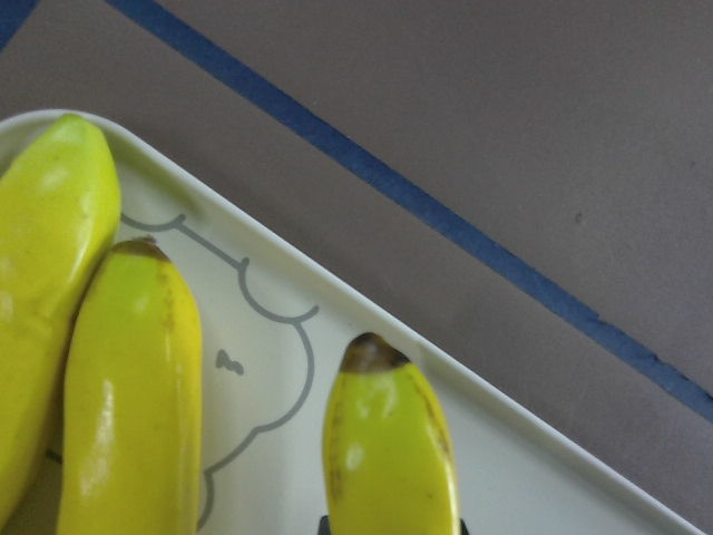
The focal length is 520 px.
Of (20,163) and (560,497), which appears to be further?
(560,497)

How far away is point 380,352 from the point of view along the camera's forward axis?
0.449ft

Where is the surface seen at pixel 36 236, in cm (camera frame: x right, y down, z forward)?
(-8.6, -0.9, 13.8)

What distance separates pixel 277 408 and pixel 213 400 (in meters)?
0.022

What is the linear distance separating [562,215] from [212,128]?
0.443 ft

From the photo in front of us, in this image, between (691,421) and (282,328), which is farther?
(691,421)

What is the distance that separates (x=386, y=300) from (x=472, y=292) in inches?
1.33

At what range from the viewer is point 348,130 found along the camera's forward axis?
18.8 cm

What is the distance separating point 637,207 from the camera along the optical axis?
20.9 centimetres

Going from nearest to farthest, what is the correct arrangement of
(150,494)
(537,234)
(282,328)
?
(150,494), (282,328), (537,234)

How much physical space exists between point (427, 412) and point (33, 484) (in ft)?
0.411

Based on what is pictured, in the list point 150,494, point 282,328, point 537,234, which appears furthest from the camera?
point 537,234

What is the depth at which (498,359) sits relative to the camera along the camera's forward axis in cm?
19.6

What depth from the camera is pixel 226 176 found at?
0.179 metres

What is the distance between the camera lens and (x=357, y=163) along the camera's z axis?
18.8 cm

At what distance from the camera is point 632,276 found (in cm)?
20.8

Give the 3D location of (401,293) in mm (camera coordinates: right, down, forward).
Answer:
(16, 8, 190)

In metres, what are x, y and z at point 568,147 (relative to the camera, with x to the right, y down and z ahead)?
(0.083, -0.048, 0.204)

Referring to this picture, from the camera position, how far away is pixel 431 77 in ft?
0.637

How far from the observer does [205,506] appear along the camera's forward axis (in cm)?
17.4

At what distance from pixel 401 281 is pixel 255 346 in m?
0.057

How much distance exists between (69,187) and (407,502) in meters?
0.120

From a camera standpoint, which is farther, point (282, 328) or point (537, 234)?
point (537, 234)
